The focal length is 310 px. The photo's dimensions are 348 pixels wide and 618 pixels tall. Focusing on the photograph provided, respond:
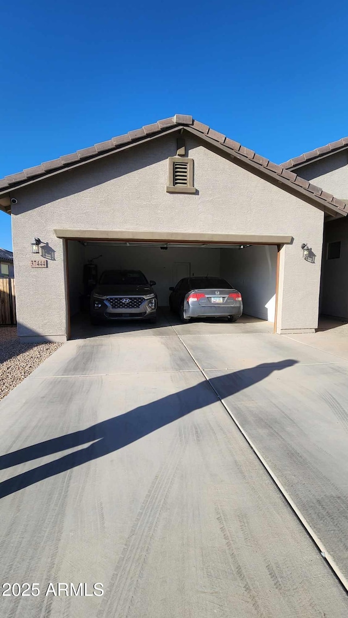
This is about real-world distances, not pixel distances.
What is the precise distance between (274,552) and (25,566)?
138cm

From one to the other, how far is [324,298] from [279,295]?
3.88 meters

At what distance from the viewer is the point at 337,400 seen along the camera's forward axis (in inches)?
147

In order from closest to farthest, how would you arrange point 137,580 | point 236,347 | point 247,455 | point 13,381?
point 137,580 < point 247,455 < point 13,381 < point 236,347

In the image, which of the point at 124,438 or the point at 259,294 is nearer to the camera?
the point at 124,438

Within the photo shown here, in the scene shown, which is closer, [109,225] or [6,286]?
[109,225]

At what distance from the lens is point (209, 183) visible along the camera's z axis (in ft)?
24.4

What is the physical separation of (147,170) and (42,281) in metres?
3.55

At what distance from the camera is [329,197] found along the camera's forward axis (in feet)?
25.3

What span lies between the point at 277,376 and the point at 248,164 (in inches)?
213

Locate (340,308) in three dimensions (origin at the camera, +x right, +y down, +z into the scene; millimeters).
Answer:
(5516, -18, 10141)

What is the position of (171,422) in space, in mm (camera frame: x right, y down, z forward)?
(-26, 1188, 3207)

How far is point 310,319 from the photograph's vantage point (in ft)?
26.7

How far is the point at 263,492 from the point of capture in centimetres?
220

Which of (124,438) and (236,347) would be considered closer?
(124,438)

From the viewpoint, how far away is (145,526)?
6.25 ft

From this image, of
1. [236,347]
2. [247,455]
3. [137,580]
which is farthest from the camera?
[236,347]

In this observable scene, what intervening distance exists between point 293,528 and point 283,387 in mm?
2385

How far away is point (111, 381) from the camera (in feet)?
14.4

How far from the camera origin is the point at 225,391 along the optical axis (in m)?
4.04

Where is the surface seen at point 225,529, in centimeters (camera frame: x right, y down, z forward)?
(32, 136, 189)

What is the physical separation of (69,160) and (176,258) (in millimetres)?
8336

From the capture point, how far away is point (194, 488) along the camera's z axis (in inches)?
88.0
